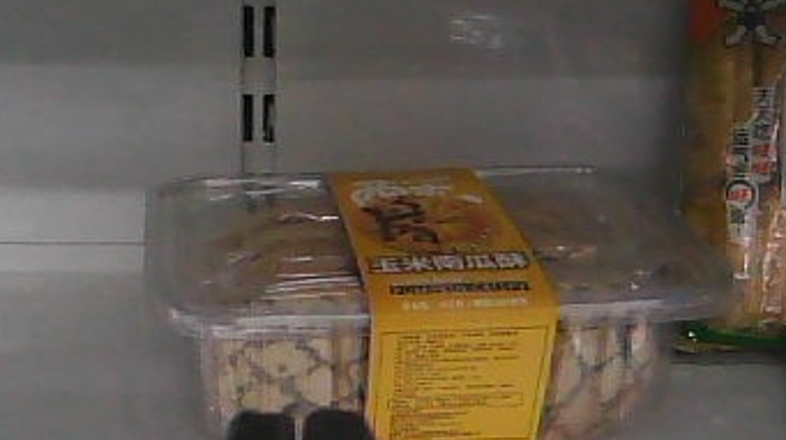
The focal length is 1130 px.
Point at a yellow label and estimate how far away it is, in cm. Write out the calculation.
Pixel: (464, 305)
Opposite edges: (372, 328), (556, 299)
Size in the image = √((556 − 372)² + (328 − 299)²) = 186 px
Actual size ≈ 7.2 cm
Distance from the camera = focal length × actual size / size in the image = 1130 × 7.2 / 186 = 43.7 cm
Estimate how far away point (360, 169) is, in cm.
64.0
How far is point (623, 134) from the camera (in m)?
0.635
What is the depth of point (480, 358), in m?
0.443
